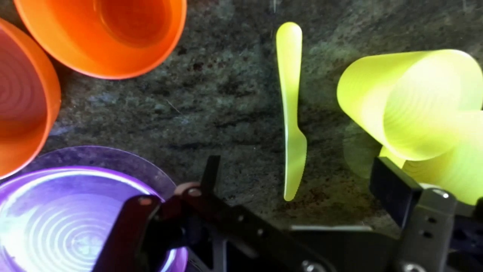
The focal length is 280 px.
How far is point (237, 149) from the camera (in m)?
0.263
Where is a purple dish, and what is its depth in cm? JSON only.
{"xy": [61, 202], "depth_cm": 24.9}
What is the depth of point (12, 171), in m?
0.188
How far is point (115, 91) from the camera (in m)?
0.226
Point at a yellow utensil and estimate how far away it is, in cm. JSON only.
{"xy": [289, 33], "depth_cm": 23.1}
